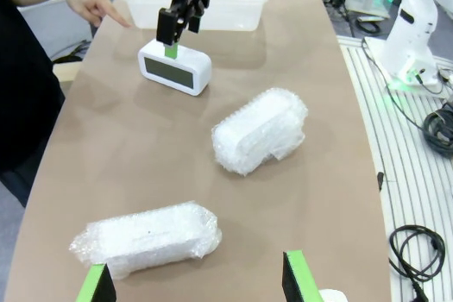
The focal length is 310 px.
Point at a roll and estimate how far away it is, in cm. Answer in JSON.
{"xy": [146, 238], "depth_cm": 37.3}
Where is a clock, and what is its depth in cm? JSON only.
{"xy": [173, 66], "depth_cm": 53.8}
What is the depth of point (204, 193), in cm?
48.5
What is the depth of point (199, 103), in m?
0.573
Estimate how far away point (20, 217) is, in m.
1.527
